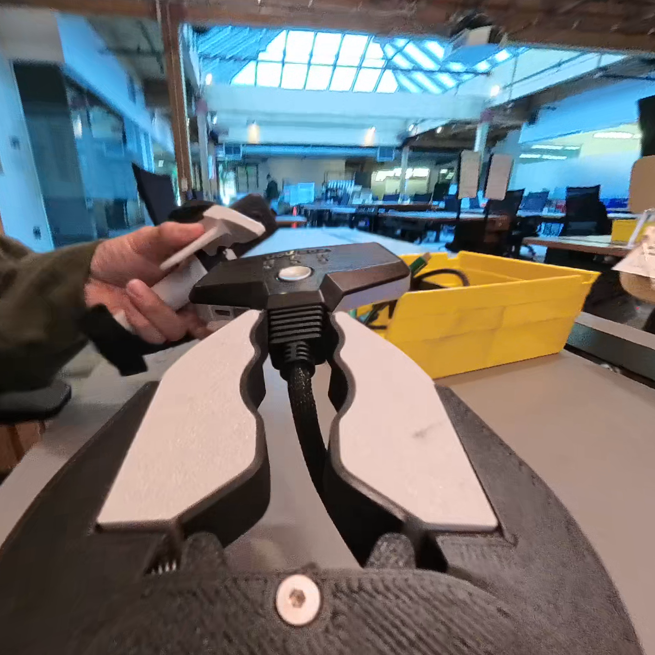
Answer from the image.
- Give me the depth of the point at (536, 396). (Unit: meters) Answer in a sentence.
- From the viewpoint of this photo, the point at (536, 396) is 0.383 m away.
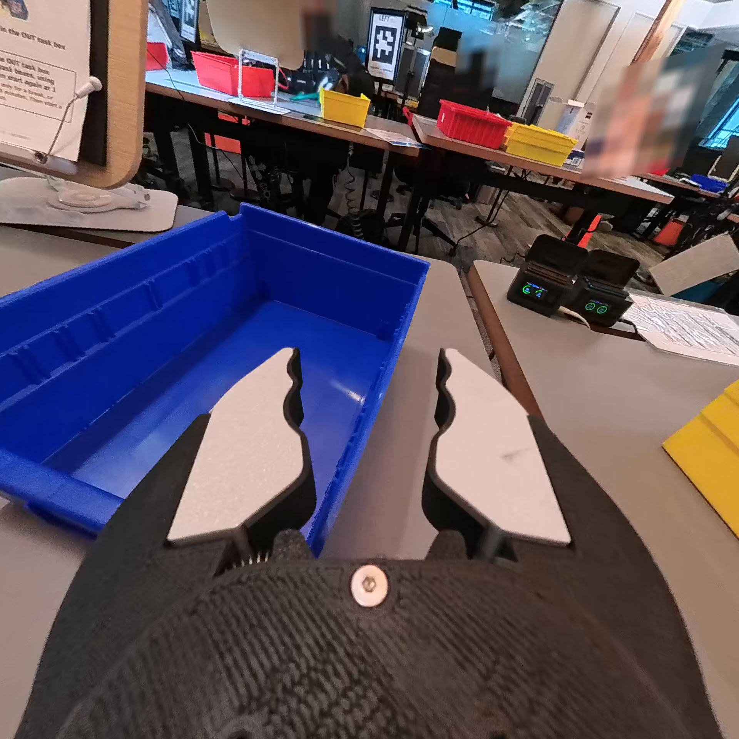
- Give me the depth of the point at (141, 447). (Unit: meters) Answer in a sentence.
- From the viewpoint of this photo, the point at (141, 447) is 0.228 m away.
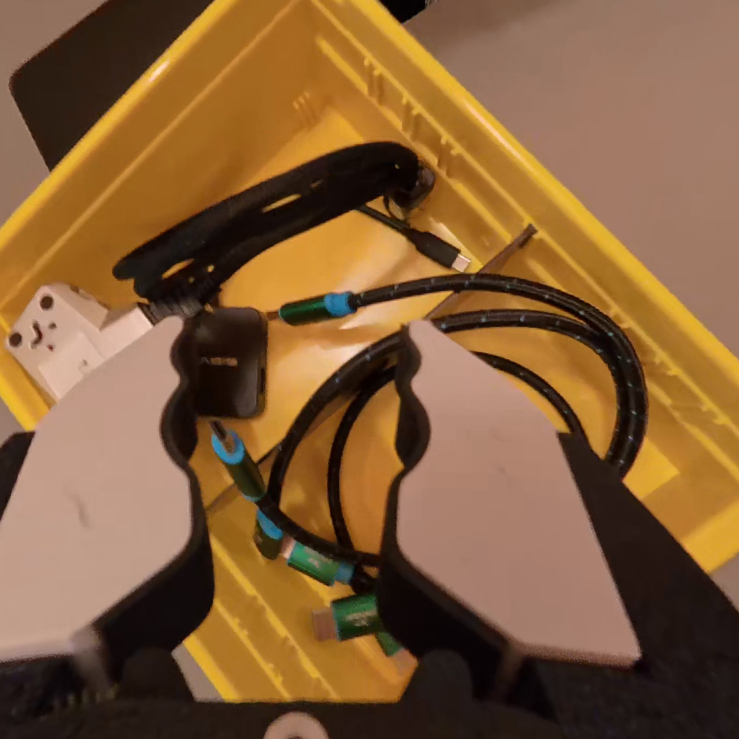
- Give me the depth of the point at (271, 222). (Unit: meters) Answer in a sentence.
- From the viewpoint of this photo, the point at (271, 222) is 0.212 m away.
